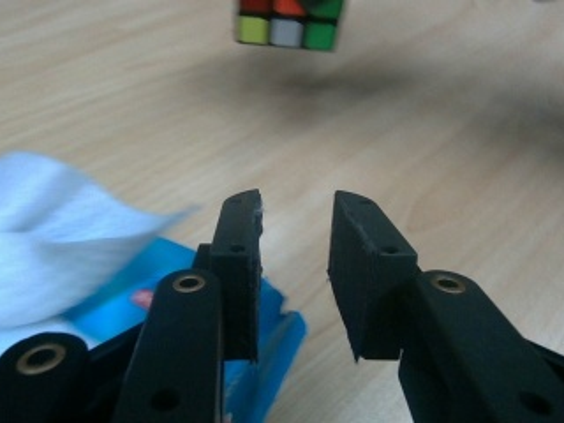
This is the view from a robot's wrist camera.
Q1. distance from camera to the spot at pixel (284, 217)?
A1. Approx. 20.4 centimeters

Q2. How far back from the lens is the spot at pixel (288, 379)?
A2. Approx. 15.4 centimeters

Q3. Along the viewing direction, how far away is the spot at pixel (189, 217)?
A3. Approx. 20.0 centimeters

Q4. For the spot at pixel (554, 104) and the spot at pixel (323, 367), whose distance to the camera is larger?
A4. The spot at pixel (554, 104)

Q5. How far is the spot at pixel (274, 141) from me, looking through this camera?
A5. Approx. 24.0 centimeters

Q6. how far the spot at pixel (288, 379) from the spot at pixel (554, 104)
A6. Approx. 27.2 centimeters

Q7. So how far away from us is the spot at pixel (155, 53) in this picture?
A7. Approx. 29.3 centimeters

